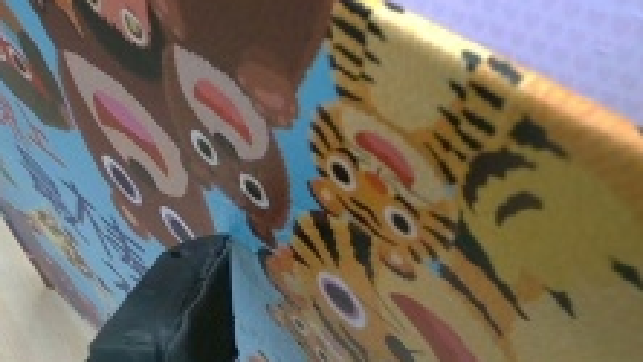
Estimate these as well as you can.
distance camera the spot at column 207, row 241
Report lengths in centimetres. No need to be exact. about 10 centimetres
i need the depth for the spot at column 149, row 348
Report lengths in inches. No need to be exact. about 3 inches
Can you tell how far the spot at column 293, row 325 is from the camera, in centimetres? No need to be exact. about 10 centimetres
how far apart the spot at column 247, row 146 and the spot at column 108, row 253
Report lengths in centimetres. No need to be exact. about 13 centimetres
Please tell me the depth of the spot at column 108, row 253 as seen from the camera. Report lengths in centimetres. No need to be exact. about 20 centimetres
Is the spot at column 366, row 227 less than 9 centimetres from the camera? yep
